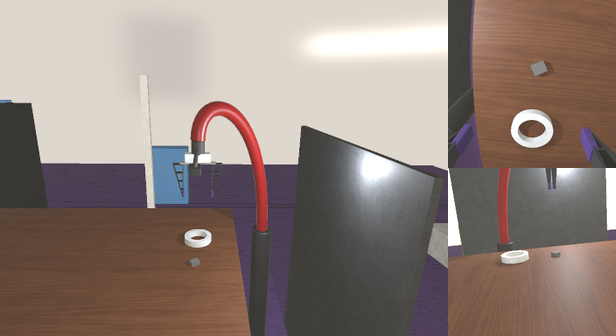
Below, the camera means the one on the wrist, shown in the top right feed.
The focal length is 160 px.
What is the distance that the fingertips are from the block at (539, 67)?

approx. 251mm

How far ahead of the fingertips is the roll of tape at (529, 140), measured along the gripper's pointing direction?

approx. 256mm

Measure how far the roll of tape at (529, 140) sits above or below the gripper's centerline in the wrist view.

down 204mm

